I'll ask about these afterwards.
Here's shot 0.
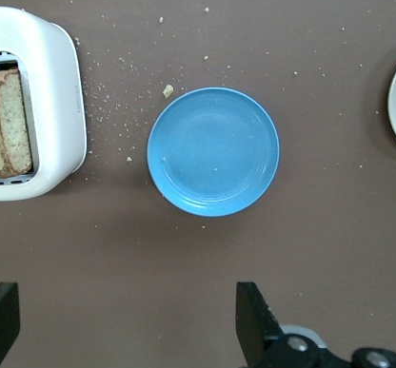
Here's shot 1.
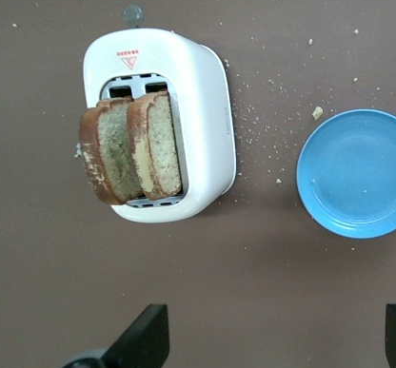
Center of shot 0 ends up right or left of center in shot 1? right
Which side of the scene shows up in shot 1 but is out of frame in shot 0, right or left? left
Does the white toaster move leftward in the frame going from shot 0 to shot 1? no
